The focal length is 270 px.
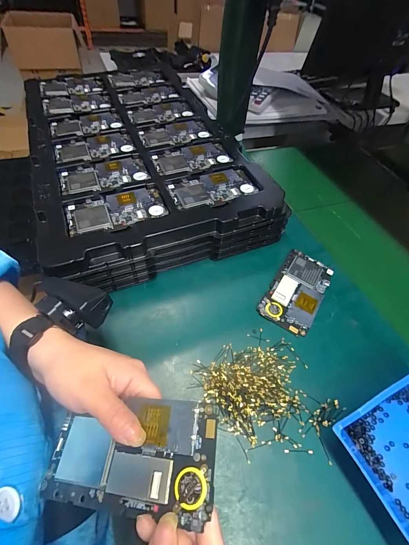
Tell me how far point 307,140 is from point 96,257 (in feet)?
2.46

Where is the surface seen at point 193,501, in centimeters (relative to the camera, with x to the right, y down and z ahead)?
(-0.7, 13.7, 16.0)

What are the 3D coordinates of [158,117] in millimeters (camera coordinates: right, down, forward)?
(-88, -298, 512)

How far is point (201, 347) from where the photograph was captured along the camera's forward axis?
312 millimetres

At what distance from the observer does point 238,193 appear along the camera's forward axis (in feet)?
1.29

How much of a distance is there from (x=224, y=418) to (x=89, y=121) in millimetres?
533

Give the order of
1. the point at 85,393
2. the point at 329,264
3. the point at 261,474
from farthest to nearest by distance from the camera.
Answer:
the point at 329,264
the point at 261,474
the point at 85,393

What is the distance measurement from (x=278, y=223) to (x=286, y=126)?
16.60 inches

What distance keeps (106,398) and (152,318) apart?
144mm

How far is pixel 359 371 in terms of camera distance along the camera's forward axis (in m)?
0.30

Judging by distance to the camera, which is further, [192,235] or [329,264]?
[329,264]

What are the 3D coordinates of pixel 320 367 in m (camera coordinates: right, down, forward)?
(0.134, 0.109, 0.306)

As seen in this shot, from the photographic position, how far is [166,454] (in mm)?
179

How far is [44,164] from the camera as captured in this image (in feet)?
1.37

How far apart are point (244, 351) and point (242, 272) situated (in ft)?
0.38

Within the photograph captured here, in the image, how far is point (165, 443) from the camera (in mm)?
181

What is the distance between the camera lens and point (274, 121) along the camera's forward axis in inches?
25.30

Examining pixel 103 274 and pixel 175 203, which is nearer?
pixel 103 274

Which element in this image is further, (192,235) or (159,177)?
(159,177)

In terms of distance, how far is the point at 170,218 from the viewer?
1.129 ft

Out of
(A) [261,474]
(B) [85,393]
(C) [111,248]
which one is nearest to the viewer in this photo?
(B) [85,393]

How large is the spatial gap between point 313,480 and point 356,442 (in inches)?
2.21

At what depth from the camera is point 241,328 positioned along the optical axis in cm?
32.8
